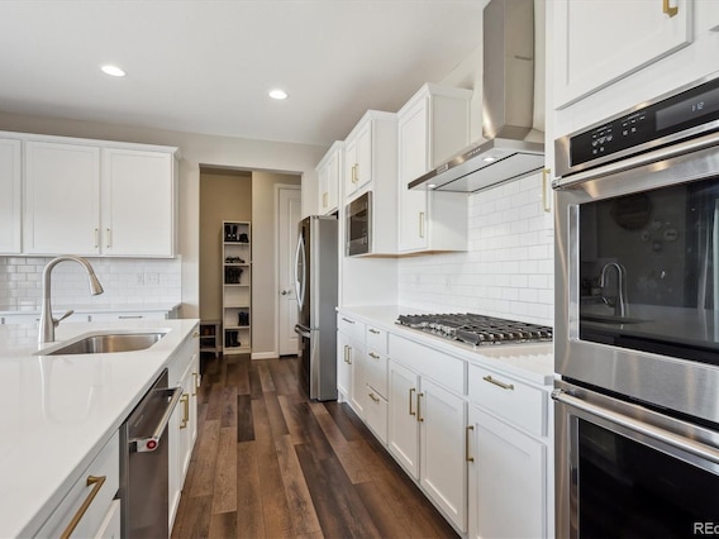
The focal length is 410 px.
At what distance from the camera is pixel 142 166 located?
3.95 metres

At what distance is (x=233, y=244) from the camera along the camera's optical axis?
19.8 ft

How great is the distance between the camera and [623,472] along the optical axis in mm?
967

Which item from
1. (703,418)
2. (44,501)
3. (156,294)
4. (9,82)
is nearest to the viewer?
(44,501)

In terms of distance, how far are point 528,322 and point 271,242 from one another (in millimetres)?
4131

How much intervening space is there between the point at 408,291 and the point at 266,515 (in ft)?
6.95

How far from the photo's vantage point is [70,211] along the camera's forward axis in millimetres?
3777

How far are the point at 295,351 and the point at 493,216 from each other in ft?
12.8

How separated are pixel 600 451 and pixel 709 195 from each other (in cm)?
67

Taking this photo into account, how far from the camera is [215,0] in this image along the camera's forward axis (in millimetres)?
2223

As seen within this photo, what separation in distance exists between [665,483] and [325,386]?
3.11 metres

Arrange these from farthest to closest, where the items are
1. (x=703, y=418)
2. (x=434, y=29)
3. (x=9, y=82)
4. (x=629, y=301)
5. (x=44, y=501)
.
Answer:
(x=9, y=82) > (x=434, y=29) > (x=629, y=301) > (x=703, y=418) > (x=44, y=501)

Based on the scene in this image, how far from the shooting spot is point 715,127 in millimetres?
752

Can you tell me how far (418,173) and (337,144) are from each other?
1367 millimetres

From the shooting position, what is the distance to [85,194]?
3807mm

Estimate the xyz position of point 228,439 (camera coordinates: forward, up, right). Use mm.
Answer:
(2869, -1193, -915)

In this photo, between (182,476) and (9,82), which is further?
(9,82)

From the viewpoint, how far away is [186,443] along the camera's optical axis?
2156mm

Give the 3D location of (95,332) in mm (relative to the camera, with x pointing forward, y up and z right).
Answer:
(2102, -319, -1340)

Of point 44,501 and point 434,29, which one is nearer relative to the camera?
point 44,501

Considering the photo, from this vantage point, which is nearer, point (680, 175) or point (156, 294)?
point (680, 175)

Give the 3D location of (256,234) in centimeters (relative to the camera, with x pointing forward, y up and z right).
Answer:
(555, 47, -139)

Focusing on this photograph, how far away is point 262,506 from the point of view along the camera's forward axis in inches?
81.1
